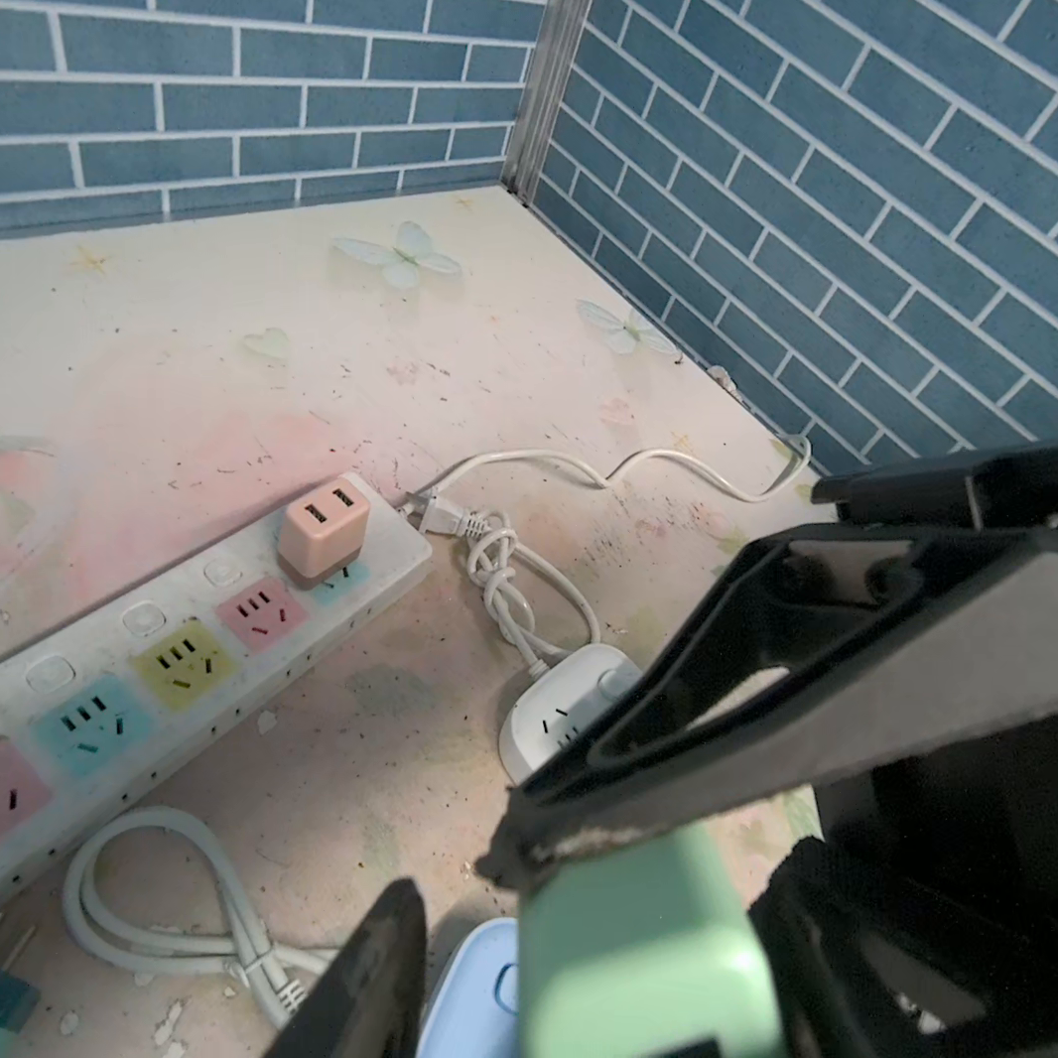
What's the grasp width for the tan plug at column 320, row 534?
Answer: ~51 mm
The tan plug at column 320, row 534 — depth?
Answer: ~344 mm
